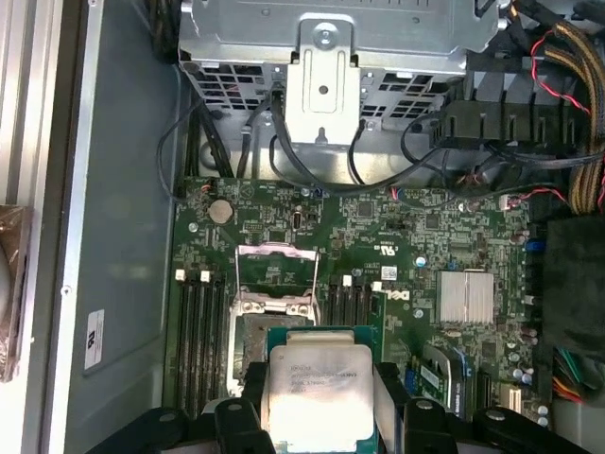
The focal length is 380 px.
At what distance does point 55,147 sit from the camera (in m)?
0.172

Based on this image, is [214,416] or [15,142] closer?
[214,416]

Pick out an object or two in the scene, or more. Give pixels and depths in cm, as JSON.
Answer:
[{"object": "metal drive cage", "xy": [322, 46], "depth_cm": 24.6}, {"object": "cpu cover", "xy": [274, 272], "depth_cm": 31.8}, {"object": "silver finned heatsink", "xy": [466, 295], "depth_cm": 30.7}]

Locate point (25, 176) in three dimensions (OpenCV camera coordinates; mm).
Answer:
(-255, -51, 345)

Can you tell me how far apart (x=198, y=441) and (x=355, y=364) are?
7.5 centimetres

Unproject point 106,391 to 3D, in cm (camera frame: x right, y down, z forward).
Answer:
(-11.6, 9.6, 22.3)

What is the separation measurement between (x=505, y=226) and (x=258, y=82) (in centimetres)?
23.6

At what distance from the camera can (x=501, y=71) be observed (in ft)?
0.802

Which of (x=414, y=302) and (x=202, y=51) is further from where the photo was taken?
(x=414, y=302)

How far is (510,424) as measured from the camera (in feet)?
0.331

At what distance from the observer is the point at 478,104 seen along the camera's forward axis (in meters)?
0.250

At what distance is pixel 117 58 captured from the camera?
0.204 metres

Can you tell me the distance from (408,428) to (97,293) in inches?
7.08

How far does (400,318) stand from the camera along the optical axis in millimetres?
316

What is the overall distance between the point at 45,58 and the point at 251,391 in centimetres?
38.4

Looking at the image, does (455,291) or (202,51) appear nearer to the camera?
(202,51)

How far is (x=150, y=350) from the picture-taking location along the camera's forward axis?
288mm

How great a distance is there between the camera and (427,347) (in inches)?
11.24
